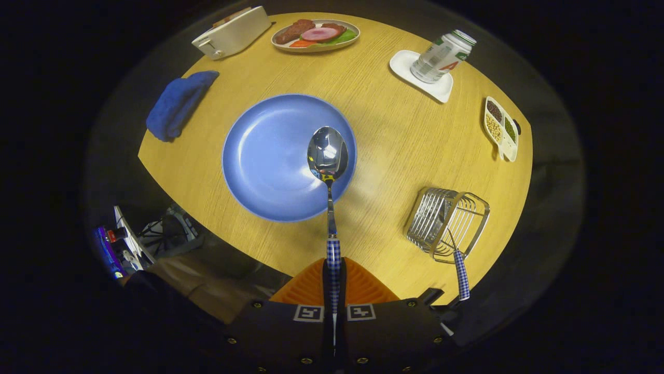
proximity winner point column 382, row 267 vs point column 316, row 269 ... Point column 316, row 269.
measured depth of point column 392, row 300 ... 7.3 centimetres.
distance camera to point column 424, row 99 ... 24.3 centimetres.
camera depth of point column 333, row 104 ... 24.2 centimetres.
